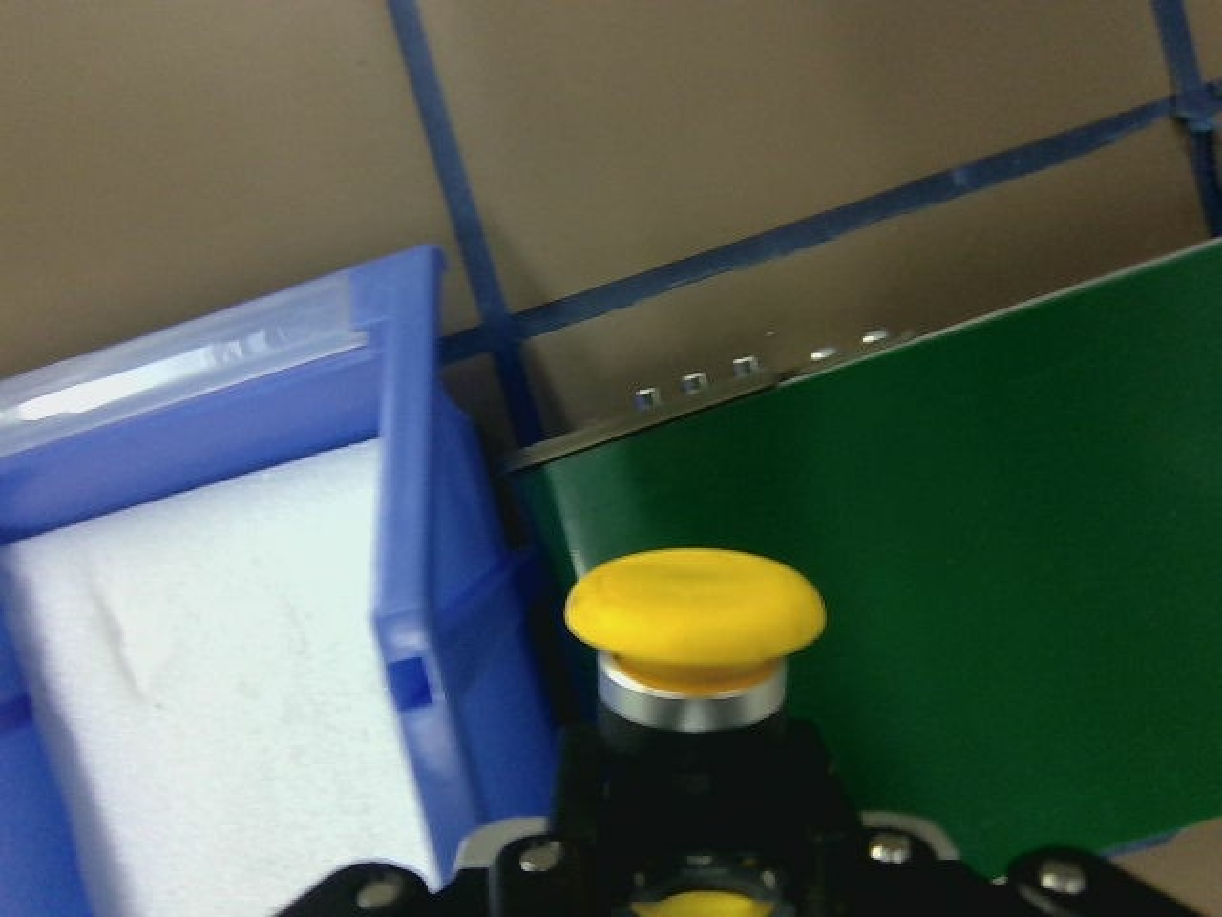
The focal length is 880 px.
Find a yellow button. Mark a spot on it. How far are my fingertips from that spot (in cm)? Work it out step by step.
Where the fingertips would meet: pixel (684, 778), depth ≈ 16.0 cm
Yellow button: pixel (701, 619), depth ≈ 13.9 cm
Forward = object depth − fingertip depth = 13.9 − 16.0 = -2.1 cm
Right of the fingertips ≈ 0.1 cm
Down from the fingertips ≈ -3.3 cm
Total distance = √(forward² + right² + down²) = √((-2.1)² + 0.1² + (-3.3)²) = 3.9 cm
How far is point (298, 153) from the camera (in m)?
0.294
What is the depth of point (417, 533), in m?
0.196
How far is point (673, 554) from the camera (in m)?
0.162
